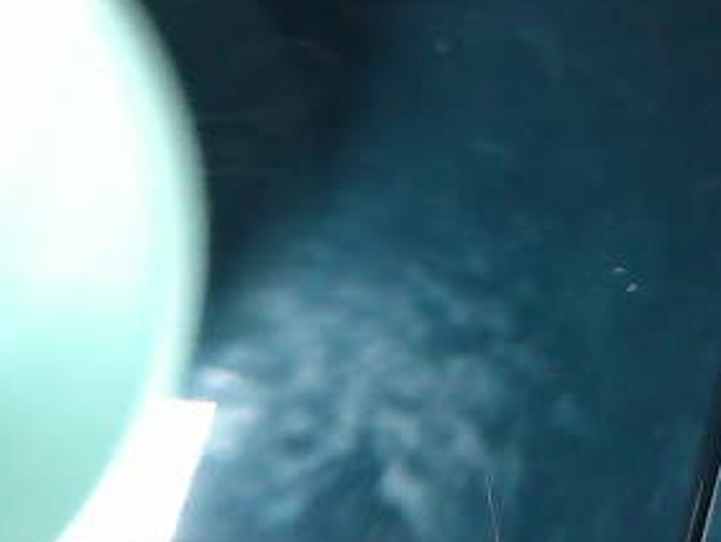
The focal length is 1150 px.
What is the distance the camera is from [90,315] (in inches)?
7.50

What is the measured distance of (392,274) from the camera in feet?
0.661

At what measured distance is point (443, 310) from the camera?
20.2cm

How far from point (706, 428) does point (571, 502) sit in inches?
1.04

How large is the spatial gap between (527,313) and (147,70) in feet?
0.270

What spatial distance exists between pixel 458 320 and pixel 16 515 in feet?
0.261

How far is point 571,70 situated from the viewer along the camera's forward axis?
0.194m

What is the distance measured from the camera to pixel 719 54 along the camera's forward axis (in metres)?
0.191

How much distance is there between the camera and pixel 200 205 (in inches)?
7.95

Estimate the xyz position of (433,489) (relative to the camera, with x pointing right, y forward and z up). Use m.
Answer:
(0.013, 0.207, -0.039)

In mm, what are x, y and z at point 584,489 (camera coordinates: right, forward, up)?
(39, 204, -38)

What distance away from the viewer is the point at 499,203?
0.650 feet

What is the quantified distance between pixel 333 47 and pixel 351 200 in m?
0.027

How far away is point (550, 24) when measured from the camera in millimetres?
193

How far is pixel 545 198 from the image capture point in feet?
0.648

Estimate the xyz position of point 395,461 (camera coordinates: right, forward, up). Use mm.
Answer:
(6, 206, -34)

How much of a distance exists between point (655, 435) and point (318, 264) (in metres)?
0.065

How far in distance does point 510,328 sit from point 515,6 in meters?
0.055
